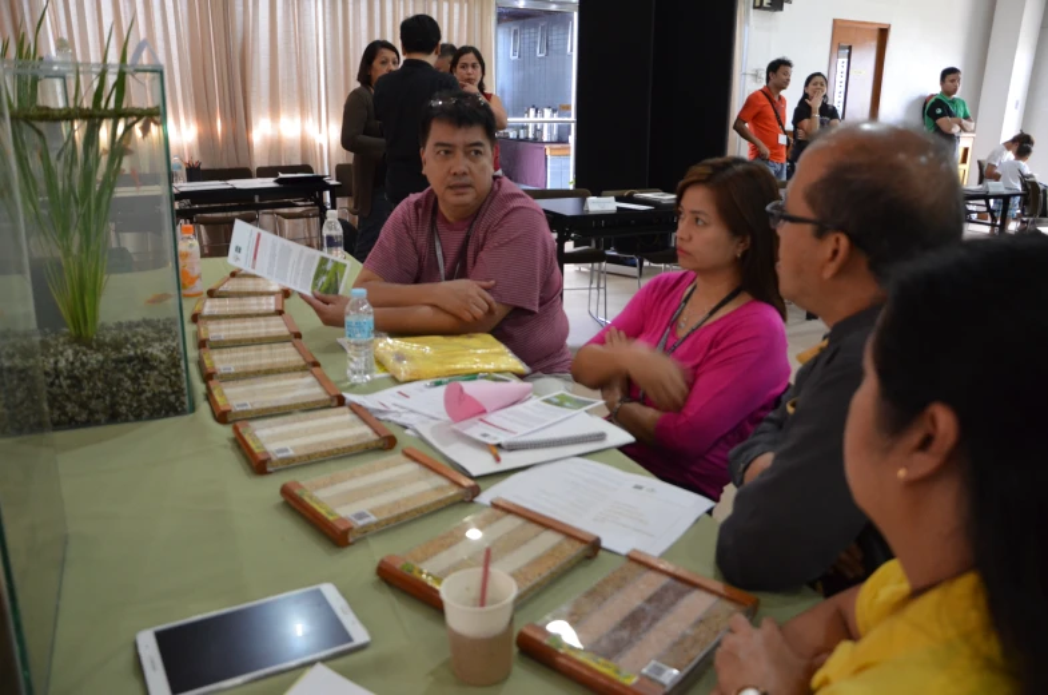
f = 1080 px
Find the distance between the wooden framed board sample near column 637, row 628 and the camera. Reply in plain English. Answer: Along the camera's viewing axis, the wooden framed board sample near column 637, row 628 is 1090 mm out.
Compare the depth of the plastic cup with straw and the spiral notebook near column 522, row 459; which is closer to the camera? Reply in plain English. Answer: Between the plastic cup with straw and the spiral notebook near column 522, row 459, the one more in the foreground is the plastic cup with straw.
Depth reading at the white tablet computer? Reply in plain English. Answer: The image puts the white tablet computer at a depth of 1089 mm.
Would the spot at column 570, row 441 be more than 3000 mm from the camera in this shot? Answer: No
depth from camera for the spot at column 992, row 301
Reply in plain English. Answer: The spot at column 992, row 301 sits 799 mm from the camera.
Depth estimate for the spot at column 231, row 509, please. Reply in plain English. Answer: Measured from the camera, the spot at column 231, row 509 is 1356 mm away.
Tell me the distance between the spiral notebook near column 522, row 459 and the plastic cup with straw near column 479, row 622. Reply in plain English. Answer: In the real scene, the spiral notebook near column 522, row 459 and the plastic cup with straw near column 479, row 622 are separated by 496 mm, point to point.
